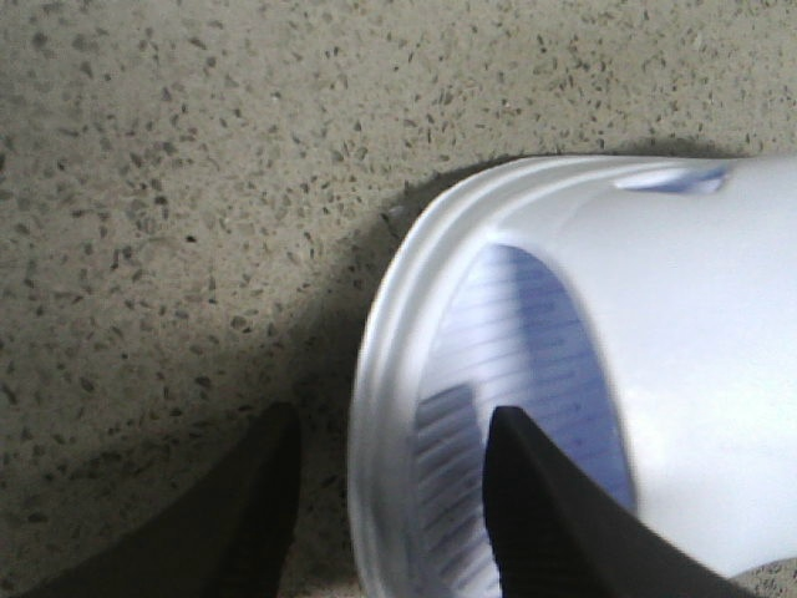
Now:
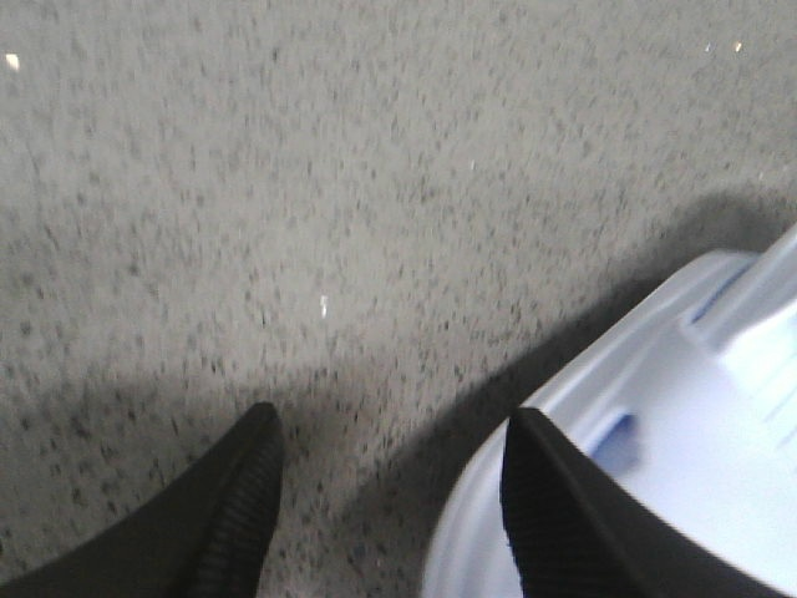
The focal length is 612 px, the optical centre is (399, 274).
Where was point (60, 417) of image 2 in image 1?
out of view
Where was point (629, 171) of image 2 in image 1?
out of view
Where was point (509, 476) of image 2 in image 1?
on the gripper
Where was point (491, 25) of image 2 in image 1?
out of view
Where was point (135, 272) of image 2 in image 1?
out of view
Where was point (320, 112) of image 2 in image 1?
out of view
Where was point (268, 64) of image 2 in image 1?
out of view
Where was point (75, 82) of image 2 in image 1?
out of view
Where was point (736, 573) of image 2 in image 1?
on the gripper
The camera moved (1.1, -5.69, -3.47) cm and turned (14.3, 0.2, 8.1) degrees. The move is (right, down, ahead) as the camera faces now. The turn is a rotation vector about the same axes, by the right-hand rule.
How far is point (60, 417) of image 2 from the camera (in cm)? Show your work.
Same point in image 1: out of view, so can't triangulate
Depth ≈ 15.4 cm
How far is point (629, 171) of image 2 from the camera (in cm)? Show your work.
Same point in image 1: out of view, so can't triangulate
Depth ≈ 28.0 cm
